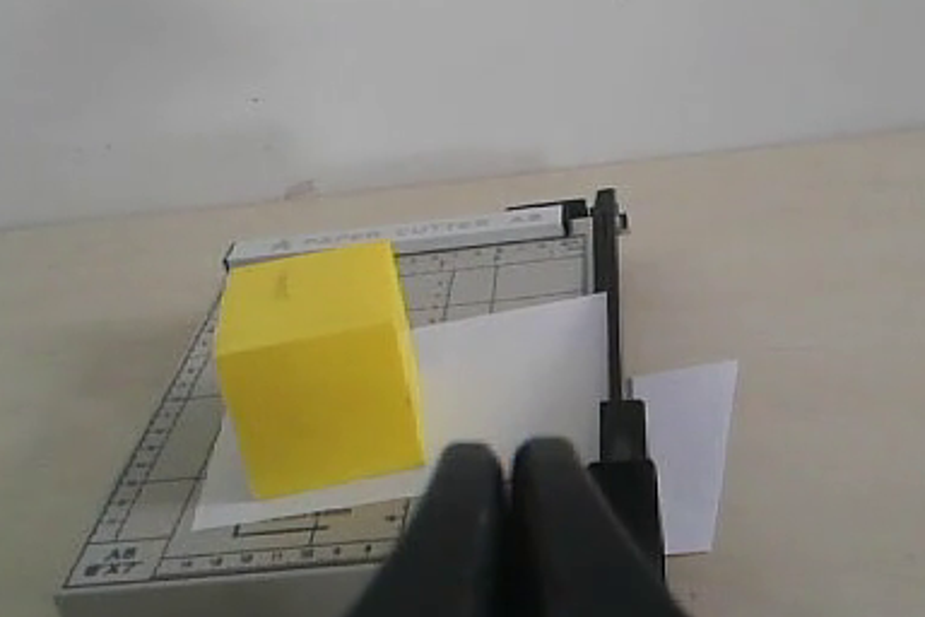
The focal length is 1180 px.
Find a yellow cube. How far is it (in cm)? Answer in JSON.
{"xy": [314, 348], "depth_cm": 38.2}
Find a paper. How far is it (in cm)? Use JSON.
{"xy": [690, 403], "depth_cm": 47.3}
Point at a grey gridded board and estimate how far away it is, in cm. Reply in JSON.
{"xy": [155, 584], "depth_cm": 37.7}
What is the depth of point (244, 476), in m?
0.42
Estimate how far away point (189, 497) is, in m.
0.41
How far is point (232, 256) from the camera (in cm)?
56.0
